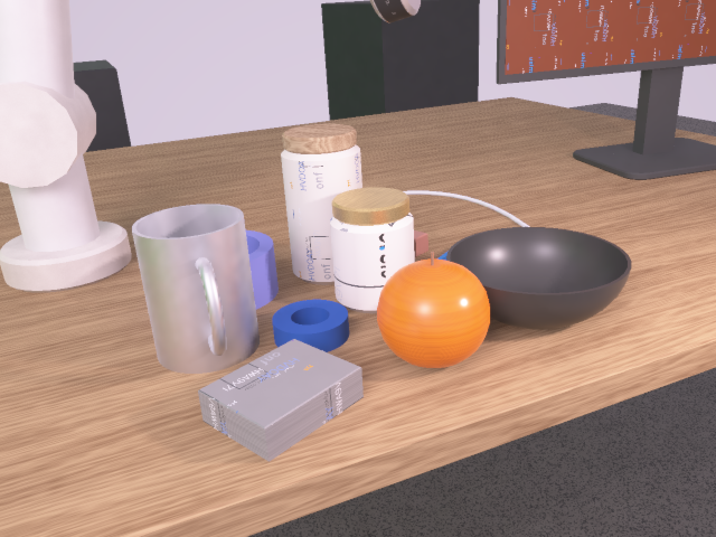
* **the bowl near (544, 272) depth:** 24.0 inches
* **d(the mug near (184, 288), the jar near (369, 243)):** 6.2 inches
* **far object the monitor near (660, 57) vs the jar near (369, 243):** The monitor
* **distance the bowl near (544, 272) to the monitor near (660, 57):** 20.5 inches
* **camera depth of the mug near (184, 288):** 18.9 inches
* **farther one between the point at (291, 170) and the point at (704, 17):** The point at (704, 17)
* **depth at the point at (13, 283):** 26.4 inches
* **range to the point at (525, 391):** 18.1 inches
